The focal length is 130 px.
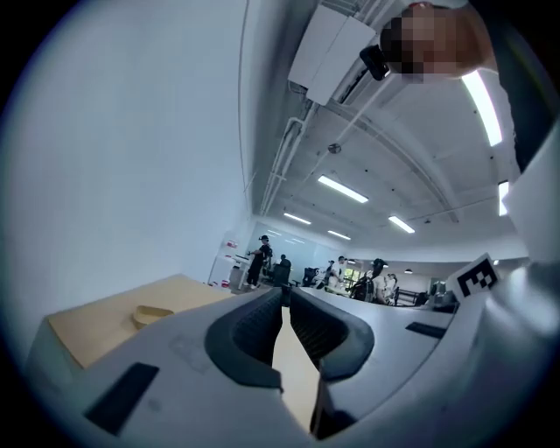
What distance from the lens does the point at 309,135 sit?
2.299 meters

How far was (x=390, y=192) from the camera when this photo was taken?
286.6cm

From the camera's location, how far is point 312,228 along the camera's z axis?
5052mm

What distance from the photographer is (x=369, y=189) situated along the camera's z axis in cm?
313.6

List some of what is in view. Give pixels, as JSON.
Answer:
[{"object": "shallow tan dish", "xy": [156, 314]}]

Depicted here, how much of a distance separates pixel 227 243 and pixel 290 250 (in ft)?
10.184

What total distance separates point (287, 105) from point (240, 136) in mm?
1283

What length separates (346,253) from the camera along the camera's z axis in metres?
5.136

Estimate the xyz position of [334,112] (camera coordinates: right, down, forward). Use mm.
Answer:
(779, -1636, 1515)

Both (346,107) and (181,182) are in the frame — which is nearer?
(181,182)

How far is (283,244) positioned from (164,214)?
4.407 metres

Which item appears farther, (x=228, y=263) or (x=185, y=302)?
(x=228, y=263)

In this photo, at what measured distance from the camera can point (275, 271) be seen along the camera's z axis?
7.830 feet

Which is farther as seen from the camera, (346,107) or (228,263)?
(228,263)

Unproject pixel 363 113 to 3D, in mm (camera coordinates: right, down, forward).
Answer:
(1159, -1567, 1357)

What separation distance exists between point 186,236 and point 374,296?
2153 mm

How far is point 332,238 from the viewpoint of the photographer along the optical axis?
5.122m

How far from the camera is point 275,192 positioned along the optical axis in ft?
11.268
